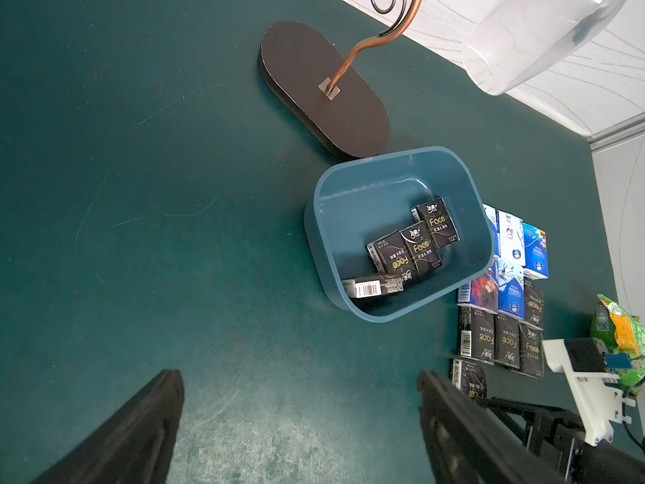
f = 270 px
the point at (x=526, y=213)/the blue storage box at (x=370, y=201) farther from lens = the point at (x=526, y=213)
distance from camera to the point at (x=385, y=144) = 15.4 inches
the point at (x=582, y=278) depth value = 21.4 inches
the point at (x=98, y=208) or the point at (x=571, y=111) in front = the point at (x=98, y=208)
